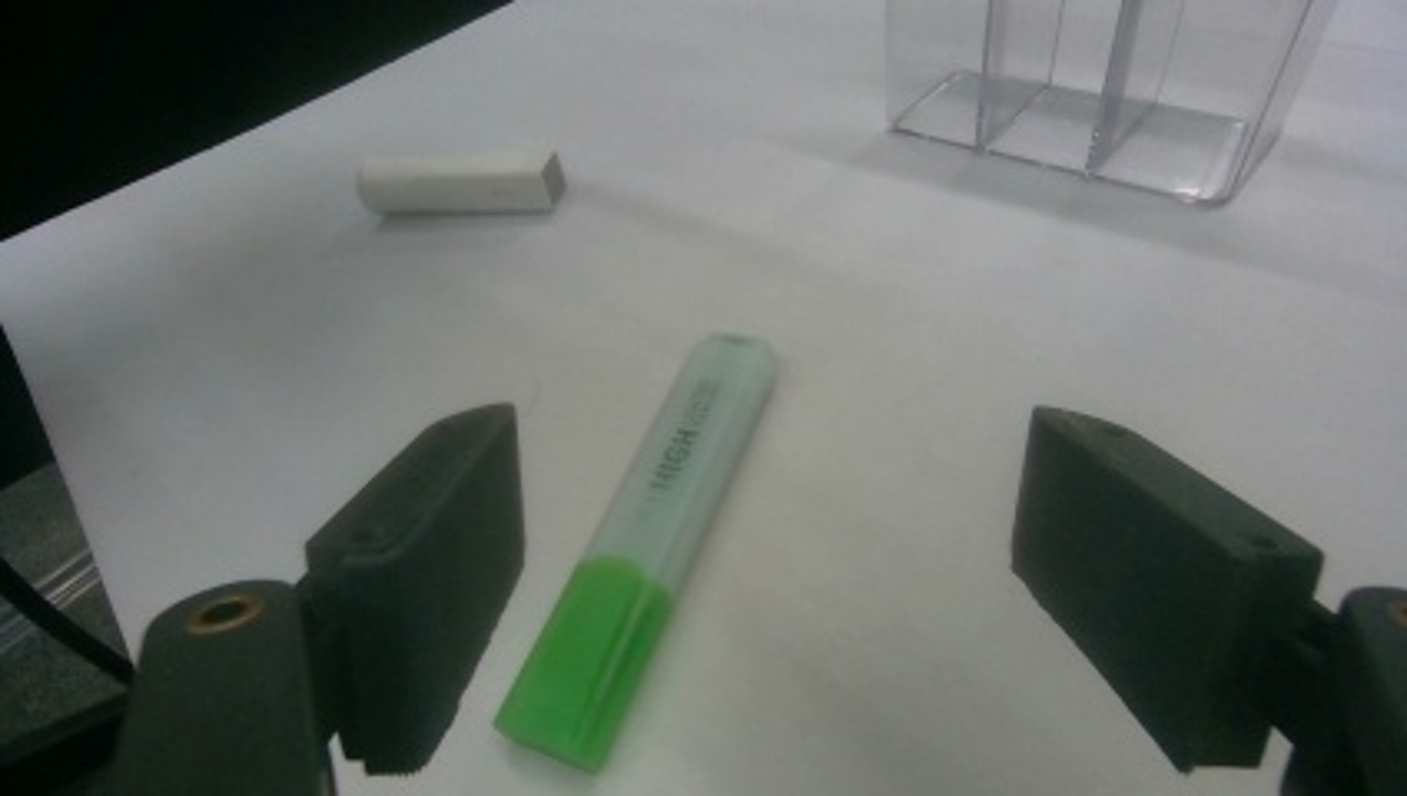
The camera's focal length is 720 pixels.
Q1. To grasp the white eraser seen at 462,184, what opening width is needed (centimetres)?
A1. 2.5 cm

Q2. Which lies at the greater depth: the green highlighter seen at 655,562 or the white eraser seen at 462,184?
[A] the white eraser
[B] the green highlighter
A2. [A] the white eraser

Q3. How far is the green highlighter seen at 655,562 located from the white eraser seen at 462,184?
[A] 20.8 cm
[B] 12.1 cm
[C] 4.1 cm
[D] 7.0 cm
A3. [A] 20.8 cm

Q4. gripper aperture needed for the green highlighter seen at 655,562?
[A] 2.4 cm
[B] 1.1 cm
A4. [A] 2.4 cm

